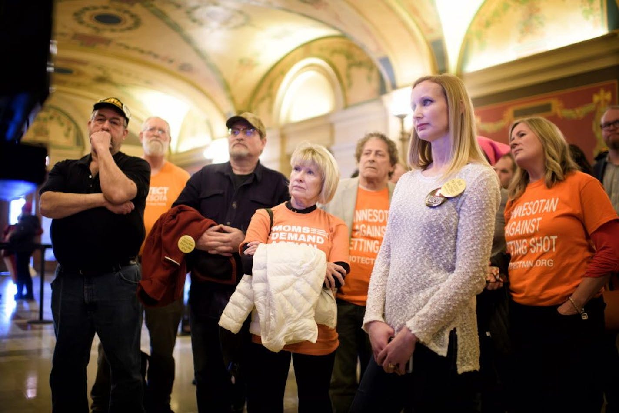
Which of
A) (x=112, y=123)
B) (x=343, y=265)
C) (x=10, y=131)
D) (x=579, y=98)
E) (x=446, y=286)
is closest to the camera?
(x=10, y=131)

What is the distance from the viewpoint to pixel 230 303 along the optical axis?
7.07 ft

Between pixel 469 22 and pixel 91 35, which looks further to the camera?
pixel 91 35

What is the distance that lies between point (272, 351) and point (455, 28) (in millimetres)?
6765

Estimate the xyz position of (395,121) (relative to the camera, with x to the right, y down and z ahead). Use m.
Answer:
(1.44, -1.41, 8.30)

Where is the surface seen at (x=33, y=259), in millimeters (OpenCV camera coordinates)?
(-6747, 1292, 12180)

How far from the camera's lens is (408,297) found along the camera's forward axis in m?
1.61

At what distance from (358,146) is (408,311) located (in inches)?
74.3

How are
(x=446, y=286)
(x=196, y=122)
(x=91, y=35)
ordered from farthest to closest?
1. (x=196, y=122)
2. (x=91, y=35)
3. (x=446, y=286)

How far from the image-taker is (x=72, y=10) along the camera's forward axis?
941 centimetres

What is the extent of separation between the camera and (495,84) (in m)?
7.13

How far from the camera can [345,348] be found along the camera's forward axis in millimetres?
2910

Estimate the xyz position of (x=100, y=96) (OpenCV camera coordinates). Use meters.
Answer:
(-6.18, -3.25, 14.70)

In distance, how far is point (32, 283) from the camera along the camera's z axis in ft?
28.1

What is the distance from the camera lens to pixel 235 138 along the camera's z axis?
275 centimetres

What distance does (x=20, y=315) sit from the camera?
7000 millimetres

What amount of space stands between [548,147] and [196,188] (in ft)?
5.94

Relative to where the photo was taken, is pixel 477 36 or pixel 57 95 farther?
pixel 57 95

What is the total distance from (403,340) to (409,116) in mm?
6687

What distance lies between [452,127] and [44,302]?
8642 millimetres

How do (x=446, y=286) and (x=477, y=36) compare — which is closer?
(x=446, y=286)

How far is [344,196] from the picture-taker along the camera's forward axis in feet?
10.2

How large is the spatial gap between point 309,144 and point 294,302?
78cm
